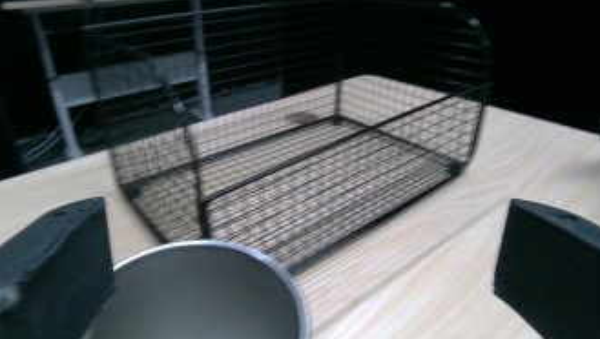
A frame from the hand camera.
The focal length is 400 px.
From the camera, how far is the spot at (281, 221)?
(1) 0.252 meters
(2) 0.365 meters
(2) 0.365 meters

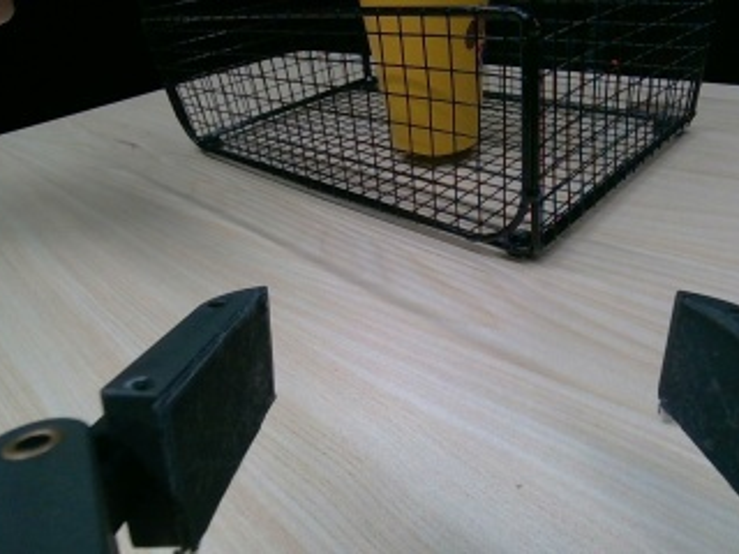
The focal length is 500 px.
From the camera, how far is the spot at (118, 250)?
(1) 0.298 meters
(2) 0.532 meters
(1) 0.298 meters

